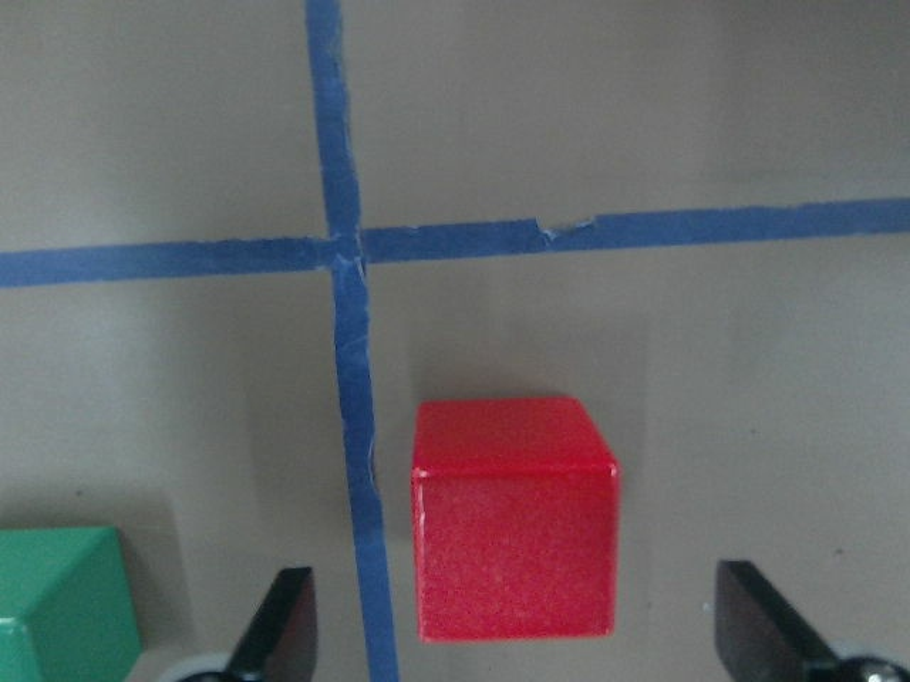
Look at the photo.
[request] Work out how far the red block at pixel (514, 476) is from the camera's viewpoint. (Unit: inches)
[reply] Roughly 6.0 in
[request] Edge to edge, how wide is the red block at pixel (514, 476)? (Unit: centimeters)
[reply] Roughly 4.8 cm
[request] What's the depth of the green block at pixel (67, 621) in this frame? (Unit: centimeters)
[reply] Roughly 17.7 cm
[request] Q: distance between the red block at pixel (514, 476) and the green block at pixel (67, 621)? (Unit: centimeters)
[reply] Roughly 12.9 cm
